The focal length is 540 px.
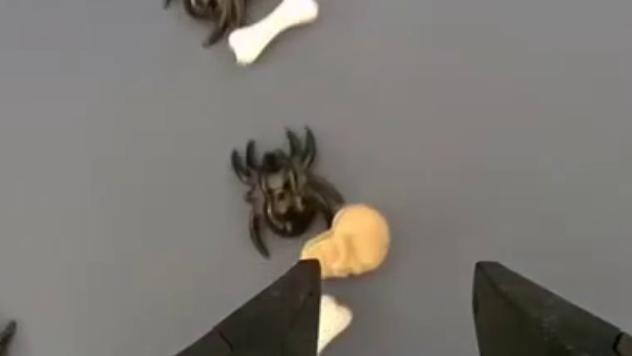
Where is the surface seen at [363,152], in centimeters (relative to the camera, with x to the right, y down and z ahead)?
(1.2, -0.7, 13.9)

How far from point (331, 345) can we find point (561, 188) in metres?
0.07

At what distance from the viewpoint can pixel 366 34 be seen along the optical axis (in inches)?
5.69

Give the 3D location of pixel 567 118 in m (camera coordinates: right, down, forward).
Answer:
(0.064, -0.015, 0.135)

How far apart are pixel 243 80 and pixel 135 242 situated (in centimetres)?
5.1

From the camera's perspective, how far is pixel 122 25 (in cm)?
15.3

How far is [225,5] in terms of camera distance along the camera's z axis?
0.486 ft

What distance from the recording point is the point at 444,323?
13.0 centimetres

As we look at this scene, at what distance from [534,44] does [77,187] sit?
127 millimetres

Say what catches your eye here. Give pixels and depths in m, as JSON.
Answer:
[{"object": "skull", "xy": [351, 242], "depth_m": 0.124}]

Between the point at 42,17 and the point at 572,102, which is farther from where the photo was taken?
the point at 42,17

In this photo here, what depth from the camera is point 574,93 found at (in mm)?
136

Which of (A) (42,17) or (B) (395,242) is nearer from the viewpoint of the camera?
(B) (395,242)

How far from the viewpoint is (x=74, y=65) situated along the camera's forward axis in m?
0.15

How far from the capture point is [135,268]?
0.14 metres

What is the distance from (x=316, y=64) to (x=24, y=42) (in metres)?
0.08

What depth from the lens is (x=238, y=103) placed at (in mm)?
145
